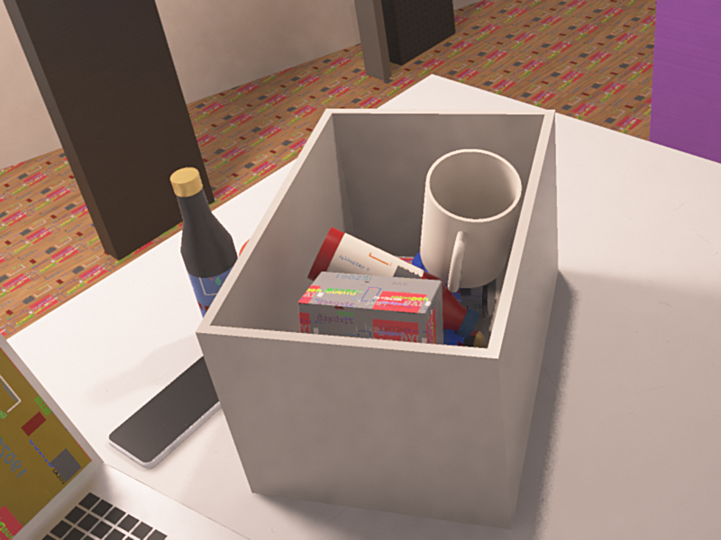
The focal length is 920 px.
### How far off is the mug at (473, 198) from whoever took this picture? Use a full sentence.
From where the picture was taken, the mug at (473, 198) is about 977 mm away.

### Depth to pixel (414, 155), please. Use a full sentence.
The range from the camera to pixel (414, 155) is 1064 mm.

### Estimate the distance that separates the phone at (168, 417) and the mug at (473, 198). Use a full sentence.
The distance separating the phone at (168, 417) and the mug at (473, 198) is roughly 409 mm.

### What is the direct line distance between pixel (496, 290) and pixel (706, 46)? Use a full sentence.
As the crow flies, pixel (496, 290) to pixel (706, 46) is 1386 mm.

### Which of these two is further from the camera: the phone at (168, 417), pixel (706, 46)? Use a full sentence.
In this photo, of the phone at (168, 417) and pixel (706, 46), the more distant one is pixel (706, 46).

